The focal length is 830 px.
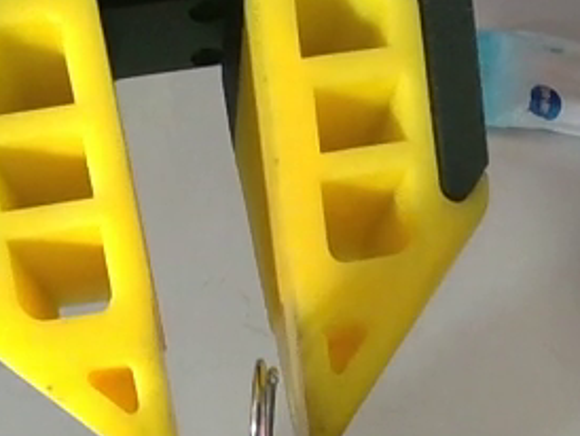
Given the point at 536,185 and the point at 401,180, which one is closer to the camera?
the point at 401,180

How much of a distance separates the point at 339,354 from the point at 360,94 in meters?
0.032

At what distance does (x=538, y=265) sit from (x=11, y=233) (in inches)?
11.65

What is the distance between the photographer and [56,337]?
0.306ft

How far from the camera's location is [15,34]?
9.6 cm

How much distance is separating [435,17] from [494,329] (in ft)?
0.800

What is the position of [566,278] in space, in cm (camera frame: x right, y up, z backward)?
(11.5, -2.5, -35.1)

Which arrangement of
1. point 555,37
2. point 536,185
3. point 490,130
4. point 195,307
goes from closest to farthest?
point 195,307 < point 536,185 < point 490,130 < point 555,37

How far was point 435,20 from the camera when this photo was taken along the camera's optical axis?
103mm

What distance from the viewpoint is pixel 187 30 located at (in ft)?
0.471

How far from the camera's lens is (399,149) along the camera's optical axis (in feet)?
0.334

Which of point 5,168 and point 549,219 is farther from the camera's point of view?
point 549,219

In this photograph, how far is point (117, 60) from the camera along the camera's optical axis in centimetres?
14.6

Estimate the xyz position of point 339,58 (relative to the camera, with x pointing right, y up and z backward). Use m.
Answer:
(0.006, 0.019, -0.101)

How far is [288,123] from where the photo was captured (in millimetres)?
99

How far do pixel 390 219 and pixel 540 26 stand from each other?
418 mm

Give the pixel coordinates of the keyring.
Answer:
(261, 411)

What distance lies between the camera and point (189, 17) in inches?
5.56
